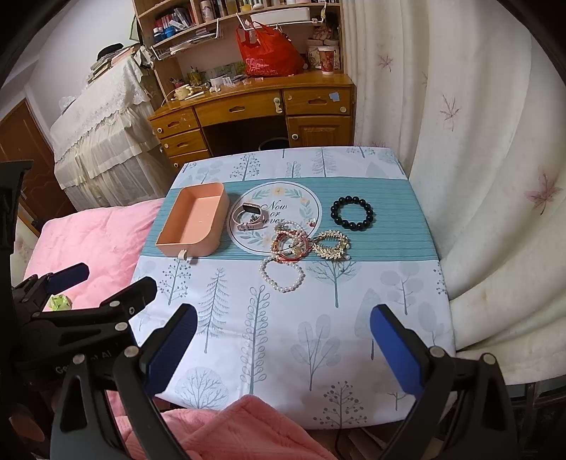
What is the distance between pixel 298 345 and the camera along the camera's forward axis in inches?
12.03

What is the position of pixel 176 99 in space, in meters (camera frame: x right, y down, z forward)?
(-0.707, -0.947, 1.058)

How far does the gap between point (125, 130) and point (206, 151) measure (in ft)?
1.91

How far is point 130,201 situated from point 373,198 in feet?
5.83

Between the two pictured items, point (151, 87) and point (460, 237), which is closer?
point (460, 237)

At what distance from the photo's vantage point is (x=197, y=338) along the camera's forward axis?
0.33 meters

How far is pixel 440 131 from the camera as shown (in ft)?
0.92

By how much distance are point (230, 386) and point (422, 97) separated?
73.2 centimetres

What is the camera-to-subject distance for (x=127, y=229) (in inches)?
27.37

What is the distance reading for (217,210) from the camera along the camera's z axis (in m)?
0.43

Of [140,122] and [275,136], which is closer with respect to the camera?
[140,122]

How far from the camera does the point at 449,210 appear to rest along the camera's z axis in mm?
323

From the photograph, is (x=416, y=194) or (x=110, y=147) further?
(x=110, y=147)

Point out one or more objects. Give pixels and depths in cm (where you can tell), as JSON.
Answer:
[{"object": "cream curtain", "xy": [477, 176]}, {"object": "gold leaf bracelet", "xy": [330, 243]}, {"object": "peach drawer box", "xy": [192, 224], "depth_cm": 47.4}, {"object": "pink-strapped watch", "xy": [249, 216], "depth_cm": 46.4}, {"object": "black bead bracelet", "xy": [351, 213]}, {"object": "pearl bracelet", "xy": [282, 274]}]

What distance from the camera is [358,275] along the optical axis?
35.5 cm

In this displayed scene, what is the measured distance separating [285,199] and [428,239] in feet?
1.06

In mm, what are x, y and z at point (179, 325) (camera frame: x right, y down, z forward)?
(-50, 39, 89)

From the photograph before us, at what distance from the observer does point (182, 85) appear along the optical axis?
1093mm
